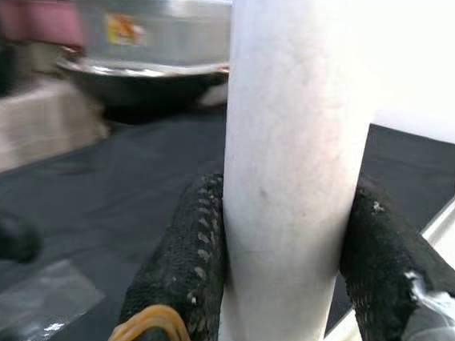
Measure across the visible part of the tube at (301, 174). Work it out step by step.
Real size ≈ 2.9 cm
Opposite edges: (225, 170), (356, 177)
Size in the image = √((356 − 225)² + (177 − 170)²) = 131 px
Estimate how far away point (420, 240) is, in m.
0.063
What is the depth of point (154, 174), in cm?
41.4
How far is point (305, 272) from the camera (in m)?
0.075
